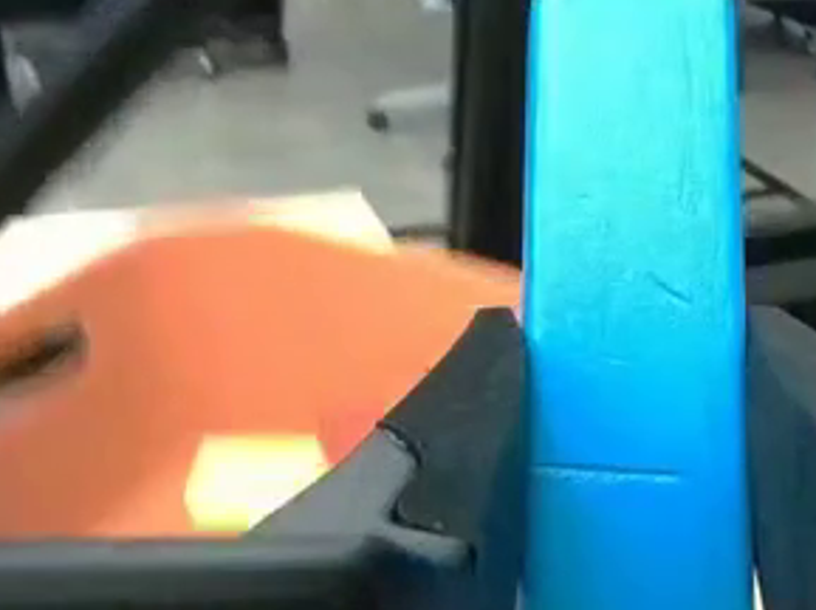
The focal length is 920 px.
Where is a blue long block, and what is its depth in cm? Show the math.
Pixel: (636, 600)
Edges: (526, 331), (744, 331)
Span in pixels = 744 - 526 = 218 px
Physical span ≈ 2.3 cm
Depth = focal length · physical span / span in pixels = 920 · 2.3 / 218 = 9.7 cm
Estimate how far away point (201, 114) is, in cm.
269.9
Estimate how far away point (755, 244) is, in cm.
43.3
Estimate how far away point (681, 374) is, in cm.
9.5
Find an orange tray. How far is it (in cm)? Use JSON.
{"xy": [247, 329], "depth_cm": 27.3}
